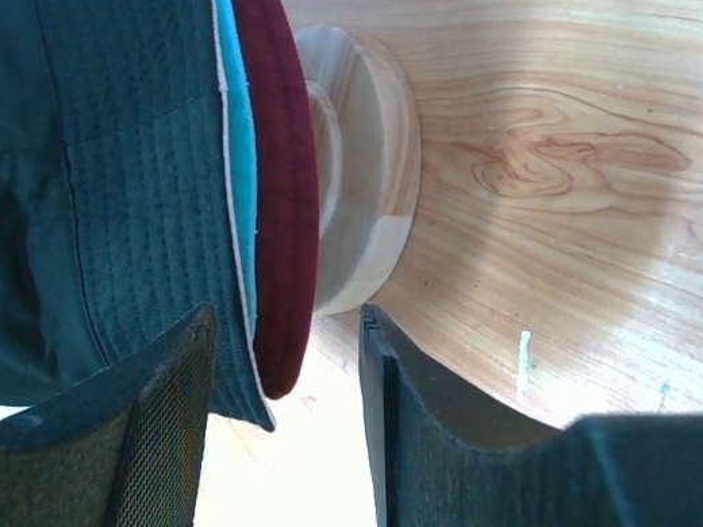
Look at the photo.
the point at (235, 512) depth value - 0.428 meters.
the point at (318, 45) z-depth - 0.291 meters.
estimated depth of the point at (331, 518) - 0.326 meters.
